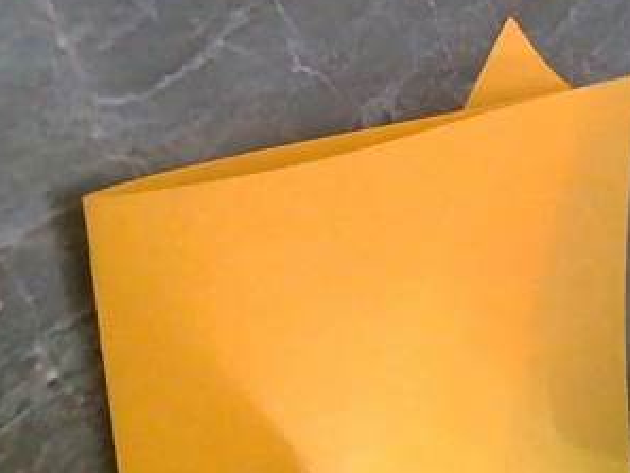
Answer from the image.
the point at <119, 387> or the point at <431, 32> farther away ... point at <431, 32>
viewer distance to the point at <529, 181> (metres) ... 0.11
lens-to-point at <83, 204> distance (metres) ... 0.07
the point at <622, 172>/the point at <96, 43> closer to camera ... point at <96, 43>
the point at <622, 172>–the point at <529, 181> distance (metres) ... 0.03
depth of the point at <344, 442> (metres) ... 0.09
